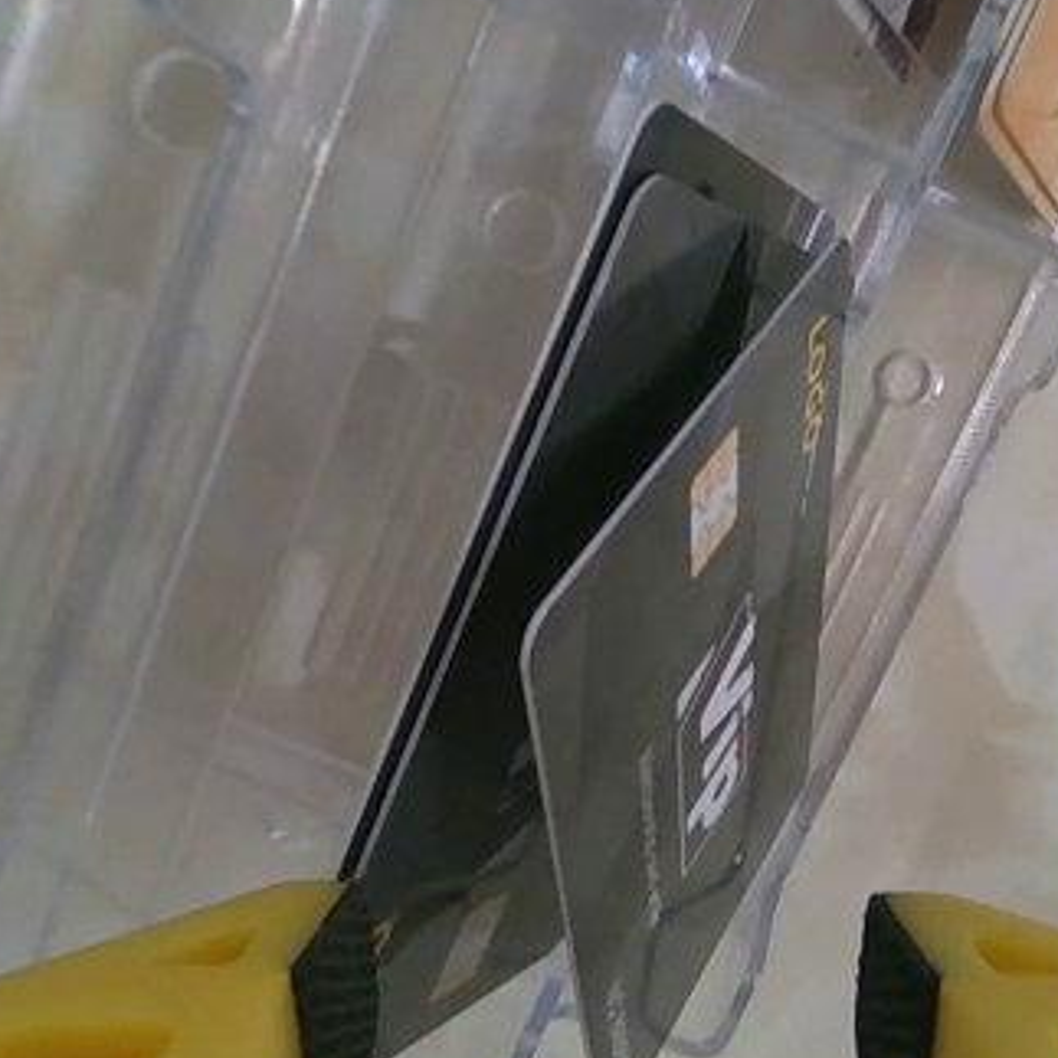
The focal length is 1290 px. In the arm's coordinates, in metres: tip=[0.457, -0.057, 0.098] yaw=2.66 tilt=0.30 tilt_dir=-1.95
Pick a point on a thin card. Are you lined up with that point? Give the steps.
Thin card: pixel (676, 643)
Going straight down, the gripper lands at: (623, 870)
Error right in the picture ~ 0.004 m
Error up in the picture ~ 0.018 m
Picture right, in the arm's axes = (cos(yaw), sin(yaw)) = (cos(2.66), sin(2.66)) = (-0.886, 0.463)
Picture up, in the arm's axes = (-sin(yaw), cos(yaw)) = (-0.463, -0.886)
Move = error right * picture right + error up * picture up = 0.004 * (-0.886, 0.463) + 0.018 * (-0.463, -0.886) = (-0.012, -0.014) m
New position = tip + move = (0.457, -0.057) + (-0.012, -0.014) = (0.445, -0.071) m
Distance to move = sqrt((-0.012)**2 + (-0.014)**2) = 0.018 m
Lined up (within 0.02 m)? 0.018 < 0.02, so yes
